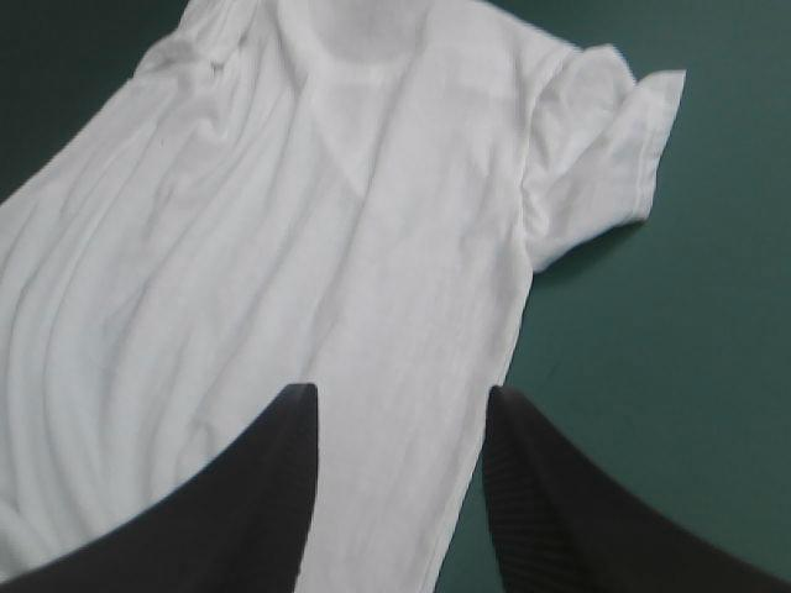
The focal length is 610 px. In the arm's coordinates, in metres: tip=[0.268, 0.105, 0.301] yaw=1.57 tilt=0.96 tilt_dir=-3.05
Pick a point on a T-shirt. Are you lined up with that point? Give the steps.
T-shirt: pixel (310, 210)
Spot straight below the gripper: (445, 581)
Error right in the image ~ -0.088 m
Error up in the image ~ 0.237 m
Image right, in the arm's axes = (cos(yaw), sin(yaw)) = (cos(1.57), sin(1.57)) = (0.001, 1.000)
Image up, in the arm's axes = (-sin(yaw), cos(yaw)) = (-1.000, 0.001)
Move = error right * image right + error up * image up = -0.088 * (0.001, 1.000) + 0.237 * (-1.000, 0.001) = (-0.237, -0.088) m
Target = tip + move = (0.268, 0.105) + (-0.237, -0.088) = (0.031, 0.017) m
Distance to move = sqrt((-0.237)**2 + (-0.088)**2) = 0.253 m
Lined up (within 0.02 m)? 0.253 >= 0.02, so no
